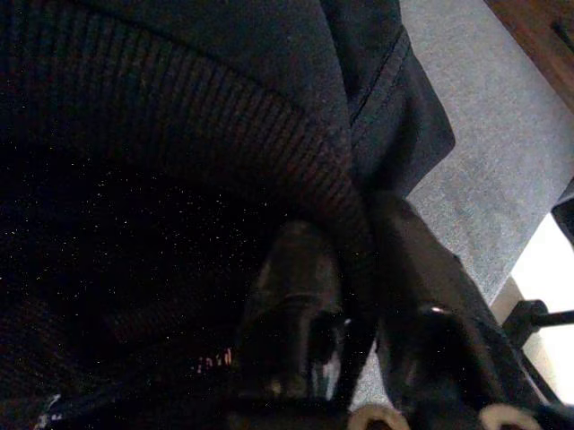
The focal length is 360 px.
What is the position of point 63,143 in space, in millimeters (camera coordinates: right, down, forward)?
(-42, -13, 69)

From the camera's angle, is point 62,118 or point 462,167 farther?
point 462,167

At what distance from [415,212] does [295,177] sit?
0.028m

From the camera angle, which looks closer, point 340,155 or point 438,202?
point 340,155

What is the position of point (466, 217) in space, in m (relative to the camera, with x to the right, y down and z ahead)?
(0.098, 0.004, 0.196)

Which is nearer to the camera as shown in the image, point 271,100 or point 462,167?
point 271,100

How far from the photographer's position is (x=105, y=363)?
91 millimetres

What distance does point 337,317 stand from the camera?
62 millimetres

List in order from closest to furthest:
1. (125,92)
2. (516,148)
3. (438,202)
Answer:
1. (125,92)
2. (438,202)
3. (516,148)

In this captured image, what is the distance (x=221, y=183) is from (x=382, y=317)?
0.042 m

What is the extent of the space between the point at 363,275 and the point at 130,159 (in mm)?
52

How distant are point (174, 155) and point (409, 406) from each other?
65mm

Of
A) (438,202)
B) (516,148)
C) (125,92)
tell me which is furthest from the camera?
(516,148)

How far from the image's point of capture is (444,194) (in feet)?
0.597

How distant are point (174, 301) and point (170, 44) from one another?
62 millimetres

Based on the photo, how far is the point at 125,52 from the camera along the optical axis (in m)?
0.063

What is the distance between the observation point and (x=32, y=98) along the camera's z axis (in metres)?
0.063

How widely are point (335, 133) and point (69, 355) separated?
0.273 ft

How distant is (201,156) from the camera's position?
0.072 meters

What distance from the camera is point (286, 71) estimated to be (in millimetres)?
71

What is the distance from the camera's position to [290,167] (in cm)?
7.2

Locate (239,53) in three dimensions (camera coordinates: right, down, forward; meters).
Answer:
(-0.009, -0.029, 0.067)

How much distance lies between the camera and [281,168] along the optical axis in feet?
0.237
